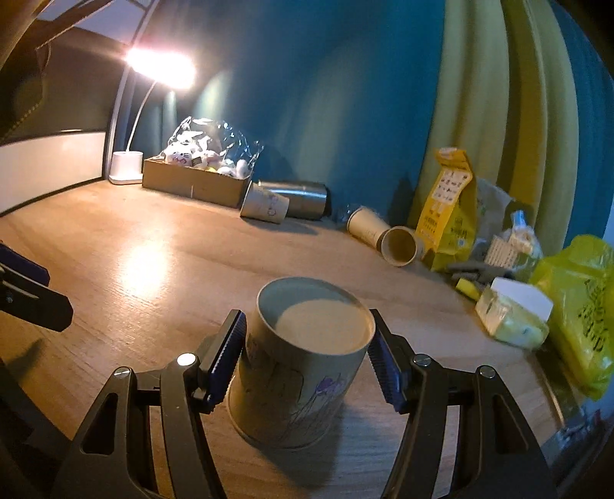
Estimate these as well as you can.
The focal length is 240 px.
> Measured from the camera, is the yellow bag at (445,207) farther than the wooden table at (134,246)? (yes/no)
yes
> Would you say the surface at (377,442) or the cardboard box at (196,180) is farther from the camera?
I'd go with the cardboard box at (196,180).
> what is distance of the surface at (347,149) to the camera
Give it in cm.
Somewhere near 54.2 cm.
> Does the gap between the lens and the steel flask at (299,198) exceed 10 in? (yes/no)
yes
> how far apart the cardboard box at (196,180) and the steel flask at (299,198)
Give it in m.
Somewhere around 0.230 m.
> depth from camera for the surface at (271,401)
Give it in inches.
The depth is 3.5 in.
